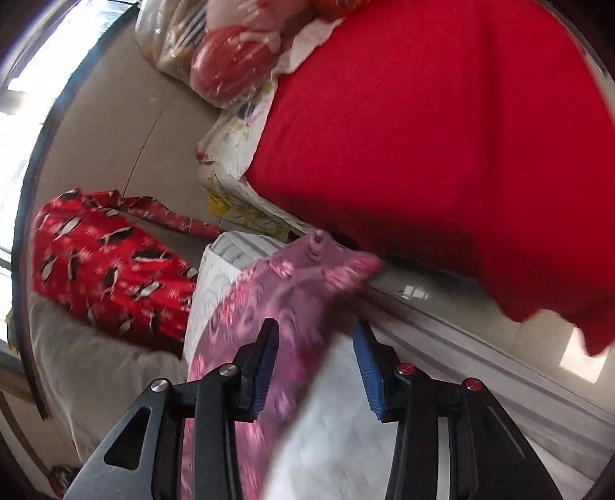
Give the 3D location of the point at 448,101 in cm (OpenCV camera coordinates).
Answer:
(7.9, -9.1, 9.5)

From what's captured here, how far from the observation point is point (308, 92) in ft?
0.656

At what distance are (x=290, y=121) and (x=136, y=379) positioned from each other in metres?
0.354

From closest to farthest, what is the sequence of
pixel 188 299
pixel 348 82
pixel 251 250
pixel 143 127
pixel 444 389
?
1. pixel 444 389
2. pixel 348 82
3. pixel 251 250
4. pixel 188 299
5. pixel 143 127

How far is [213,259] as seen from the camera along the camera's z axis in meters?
0.260

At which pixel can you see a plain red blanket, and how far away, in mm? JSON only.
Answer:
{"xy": [442, 154], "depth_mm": 102}

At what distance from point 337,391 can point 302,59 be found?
0.332 meters

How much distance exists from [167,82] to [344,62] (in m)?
0.562

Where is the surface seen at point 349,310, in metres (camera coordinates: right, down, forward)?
(0.024, 0.030, 0.138)

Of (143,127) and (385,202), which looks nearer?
(385,202)

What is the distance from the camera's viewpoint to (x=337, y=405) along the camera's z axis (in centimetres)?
10.6

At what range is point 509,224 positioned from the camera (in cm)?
7.9

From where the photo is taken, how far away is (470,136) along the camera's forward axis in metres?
0.087

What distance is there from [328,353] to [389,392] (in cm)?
5.9

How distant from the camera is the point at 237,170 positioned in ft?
0.962

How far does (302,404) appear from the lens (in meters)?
0.119

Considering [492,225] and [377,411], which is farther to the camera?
[492,225]

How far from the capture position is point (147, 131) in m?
0.425
